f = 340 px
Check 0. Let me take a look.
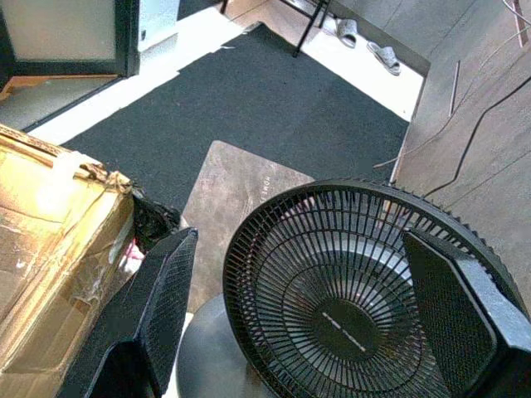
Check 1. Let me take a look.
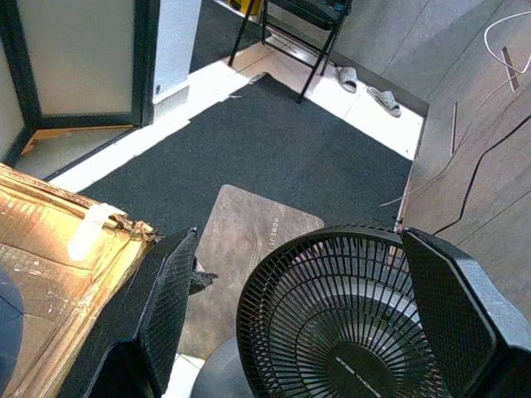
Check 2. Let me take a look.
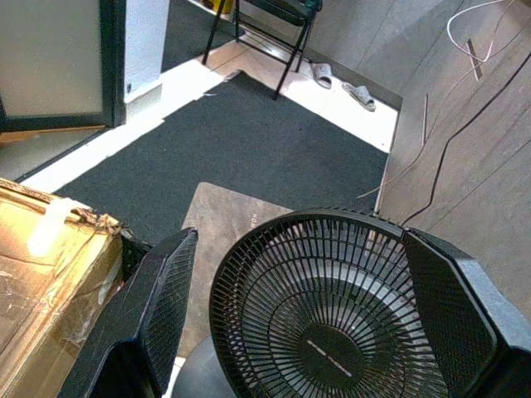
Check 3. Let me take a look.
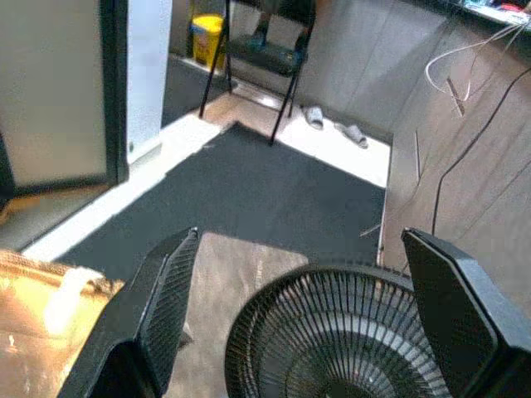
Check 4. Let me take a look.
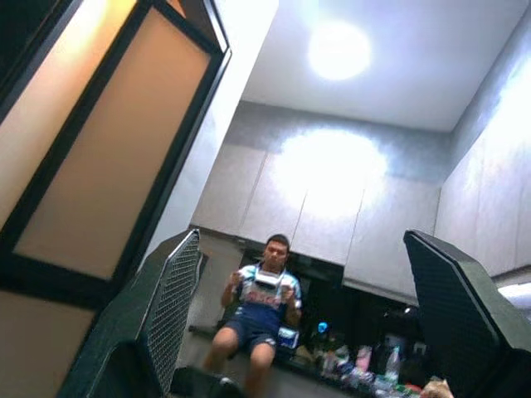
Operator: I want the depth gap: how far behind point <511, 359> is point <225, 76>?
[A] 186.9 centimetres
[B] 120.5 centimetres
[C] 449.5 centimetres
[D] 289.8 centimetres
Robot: [B]
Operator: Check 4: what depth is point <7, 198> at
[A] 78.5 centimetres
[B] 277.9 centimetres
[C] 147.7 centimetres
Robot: [A]
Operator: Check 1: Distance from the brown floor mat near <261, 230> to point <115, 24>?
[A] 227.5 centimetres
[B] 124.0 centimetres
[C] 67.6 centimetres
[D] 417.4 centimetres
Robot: [C]
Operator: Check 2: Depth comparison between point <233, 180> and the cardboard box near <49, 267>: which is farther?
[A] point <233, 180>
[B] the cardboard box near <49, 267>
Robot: [A]
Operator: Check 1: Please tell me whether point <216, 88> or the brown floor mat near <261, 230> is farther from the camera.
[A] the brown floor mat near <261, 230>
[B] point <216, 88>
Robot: [B]
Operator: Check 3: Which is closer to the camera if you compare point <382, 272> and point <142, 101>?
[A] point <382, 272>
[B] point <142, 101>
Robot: [A]
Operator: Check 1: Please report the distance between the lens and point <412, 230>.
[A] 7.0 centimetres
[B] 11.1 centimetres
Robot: [B]
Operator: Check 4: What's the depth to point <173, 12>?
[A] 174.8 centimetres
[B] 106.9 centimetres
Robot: [B]
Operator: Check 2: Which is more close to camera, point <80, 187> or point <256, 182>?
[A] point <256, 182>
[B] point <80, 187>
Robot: [B]
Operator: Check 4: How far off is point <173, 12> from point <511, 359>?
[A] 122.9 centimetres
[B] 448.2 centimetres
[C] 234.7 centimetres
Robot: [A]
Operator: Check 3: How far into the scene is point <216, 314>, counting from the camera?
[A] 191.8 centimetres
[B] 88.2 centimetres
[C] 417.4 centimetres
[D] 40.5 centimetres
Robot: [B]
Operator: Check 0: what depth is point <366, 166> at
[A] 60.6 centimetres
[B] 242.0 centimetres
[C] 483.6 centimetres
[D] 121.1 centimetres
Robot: [D]
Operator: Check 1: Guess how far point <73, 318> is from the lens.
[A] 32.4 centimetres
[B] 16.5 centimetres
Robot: [A]
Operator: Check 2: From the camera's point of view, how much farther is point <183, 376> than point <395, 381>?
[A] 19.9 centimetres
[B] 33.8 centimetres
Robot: [B]
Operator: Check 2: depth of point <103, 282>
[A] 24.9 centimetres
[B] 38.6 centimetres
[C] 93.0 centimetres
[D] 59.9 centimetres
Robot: [B]
